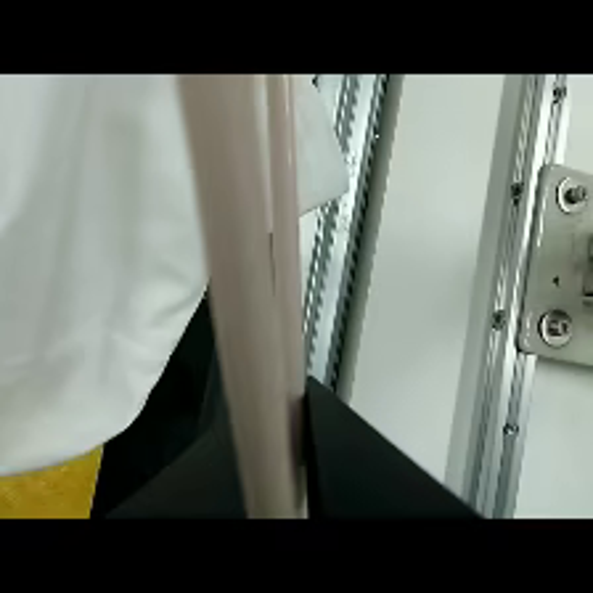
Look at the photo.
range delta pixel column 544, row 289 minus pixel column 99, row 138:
7.8 cm
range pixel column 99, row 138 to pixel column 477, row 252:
19.8 cm
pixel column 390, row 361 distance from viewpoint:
31.5 cm
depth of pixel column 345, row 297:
31.6 cm
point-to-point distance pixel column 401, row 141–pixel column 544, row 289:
10.4 cm
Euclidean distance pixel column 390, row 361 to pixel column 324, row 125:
11.8 cm
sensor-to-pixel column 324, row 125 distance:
29.3 cm
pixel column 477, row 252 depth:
33.2 cm
